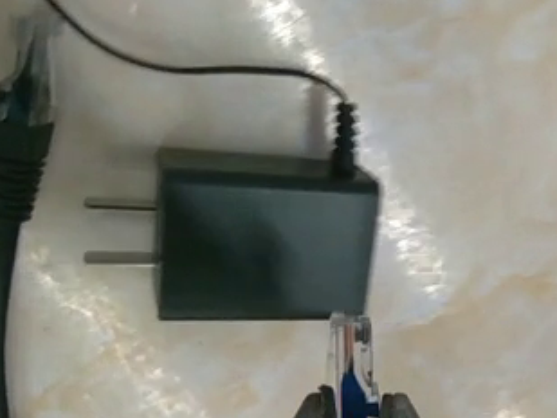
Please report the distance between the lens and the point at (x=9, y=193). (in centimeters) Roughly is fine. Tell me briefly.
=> 18cm.
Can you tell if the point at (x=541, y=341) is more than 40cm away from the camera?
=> No
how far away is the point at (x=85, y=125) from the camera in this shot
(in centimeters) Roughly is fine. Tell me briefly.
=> 19cm.
